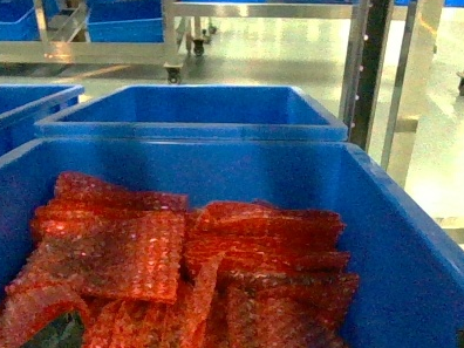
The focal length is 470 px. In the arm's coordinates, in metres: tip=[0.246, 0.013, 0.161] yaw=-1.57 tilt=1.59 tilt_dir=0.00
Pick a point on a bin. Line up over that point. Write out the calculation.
Bin: at (391, 220)
Where the gripper would land: below the picture
Error right in the picture ≈ 0.107 m
Error up in the picture ≈ 0.217 m
Picture right, in the arm's axes = (cos(yaw), sin(yaw)) = (cos(-1.57), sin(-1.57)) = (0.001, -1.000)
Picture up, in the arm's axes = (-sin(yaw), cos(yaw)) = (1.000, 0.001)
Move = error right × picture right + error up × picture up = 0.107 × (0.001, -1.000) + 0.217 × (1.000, 0.001) = (0.217, -0.107) m
New position = tip + move = (0.246, 0.013) + (0.217, -0.107) = (0.463, -0.094) m
Distance to move = √(0.217² + (-0.107)²) = 0.242 m
Lined up to begin with (within 0.02 m)? 0.242 ≥ 0.02, so no
